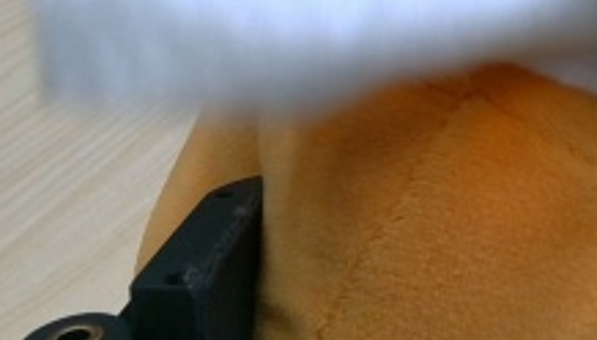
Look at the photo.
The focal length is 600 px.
Input: What's the camera depth reading for the orange plush toy at (464,289)?
Output: 2.7 inches
Input: Taking depth into account, what's the distance between the spot at (351,300) and the orange plush toy at (464,289)?
Output: 0.5 inches
Input: Depth to the spot at (488,141), please.
Output: 2.8 inches
Input: What depth does the camera see the spot at (505,308) at?
Output: 2.7 inches
Input: Of the spot at (214,286) and the spot at (34,143), which has the smaller depth?
Output: The spot at (214,286)
